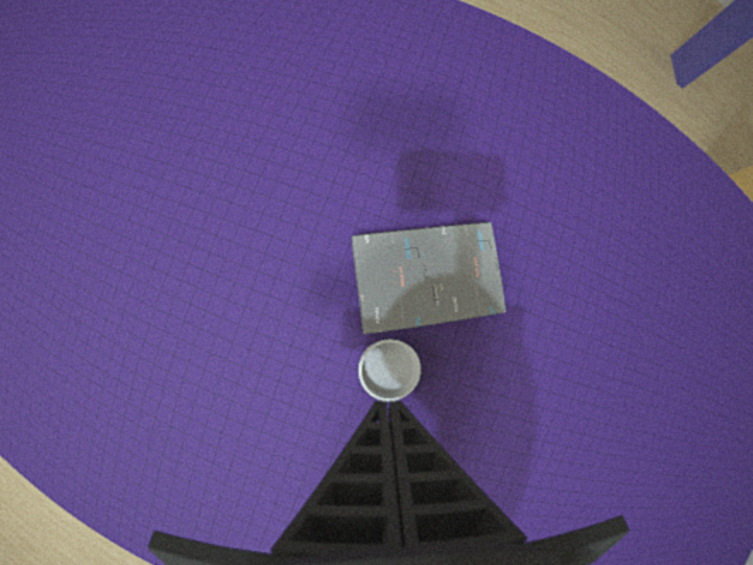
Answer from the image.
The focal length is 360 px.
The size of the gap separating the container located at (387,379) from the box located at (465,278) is 0.6 centimetres.
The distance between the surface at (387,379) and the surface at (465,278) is 8.1 centimetres.
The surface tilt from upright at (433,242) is 90°.
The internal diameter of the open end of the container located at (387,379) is 3.5 centimetres.
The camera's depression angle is 81°.
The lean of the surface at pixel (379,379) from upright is 90°.
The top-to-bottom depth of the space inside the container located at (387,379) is 1.1 centimetres.
